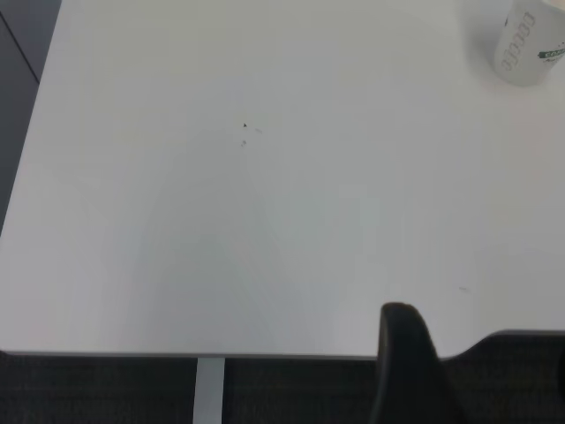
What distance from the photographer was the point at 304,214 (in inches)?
20.35

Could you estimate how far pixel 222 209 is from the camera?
1.693ft

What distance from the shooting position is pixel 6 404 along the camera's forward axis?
1235 mm

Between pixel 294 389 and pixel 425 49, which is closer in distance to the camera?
pixel 425 49

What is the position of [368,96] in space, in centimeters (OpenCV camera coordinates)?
(8.5, -13.0, 57.9)

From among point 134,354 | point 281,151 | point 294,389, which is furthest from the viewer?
point 294,389

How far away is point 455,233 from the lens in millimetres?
513

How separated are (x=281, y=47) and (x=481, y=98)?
0.736ft

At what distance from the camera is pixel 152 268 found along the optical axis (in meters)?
0.49

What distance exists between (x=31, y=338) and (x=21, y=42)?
0.53 meters

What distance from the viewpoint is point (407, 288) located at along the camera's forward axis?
48.7cm

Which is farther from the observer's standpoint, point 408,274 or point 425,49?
point 425,49

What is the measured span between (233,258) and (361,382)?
34.06 inches

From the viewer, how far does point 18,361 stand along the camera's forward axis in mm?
1280

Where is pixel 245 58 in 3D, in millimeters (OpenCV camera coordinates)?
(-47, -176, 597)

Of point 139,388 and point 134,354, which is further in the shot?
point 139,388

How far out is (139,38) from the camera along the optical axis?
1.984 feet

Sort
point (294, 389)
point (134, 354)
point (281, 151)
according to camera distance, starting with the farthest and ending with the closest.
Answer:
point (294, 389)
point (281, 151)
point (134, 354)

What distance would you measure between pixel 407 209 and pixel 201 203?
7.80 inches

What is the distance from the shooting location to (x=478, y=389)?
1.26 metres

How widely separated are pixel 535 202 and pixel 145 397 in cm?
100.6

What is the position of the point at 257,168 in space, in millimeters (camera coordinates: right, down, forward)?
(-31, -50, 537)

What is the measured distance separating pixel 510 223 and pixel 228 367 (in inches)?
35.19
